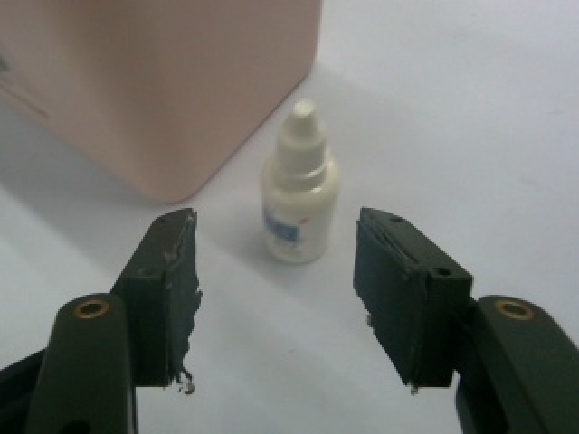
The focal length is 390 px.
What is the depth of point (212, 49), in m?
0.16
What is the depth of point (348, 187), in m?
0.20
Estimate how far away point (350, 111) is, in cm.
23.1
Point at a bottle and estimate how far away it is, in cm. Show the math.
Location: (299, 194)
Edge pixels: (261, 181), (339, 181)
Size in the image = 339 - 261 = 78 px
Physical size: about 2.9 cm
Distance from the camera = focal length * physical size / size in the image = 390 * 2.9 / 78 = 14.5 cm
